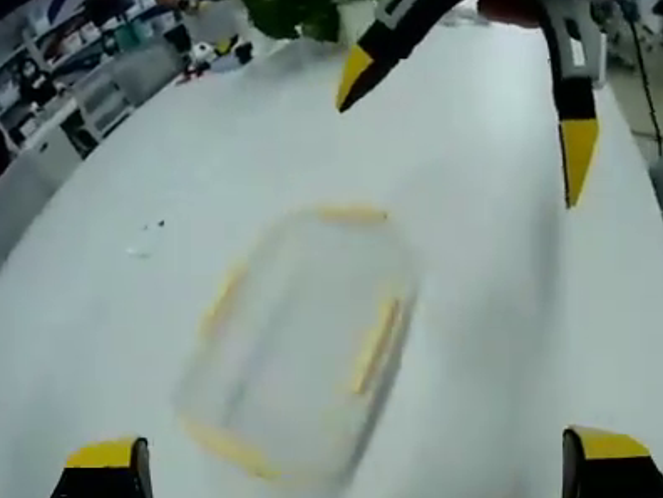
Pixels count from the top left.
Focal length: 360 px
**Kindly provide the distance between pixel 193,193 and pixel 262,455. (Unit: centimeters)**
35.8 centimeters

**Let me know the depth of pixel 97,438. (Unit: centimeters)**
25.5 centimeters

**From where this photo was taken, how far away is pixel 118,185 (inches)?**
22.8 inches

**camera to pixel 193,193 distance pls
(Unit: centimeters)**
46.3 centimeters

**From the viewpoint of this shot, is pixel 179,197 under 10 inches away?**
No

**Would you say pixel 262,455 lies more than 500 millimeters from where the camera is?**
No

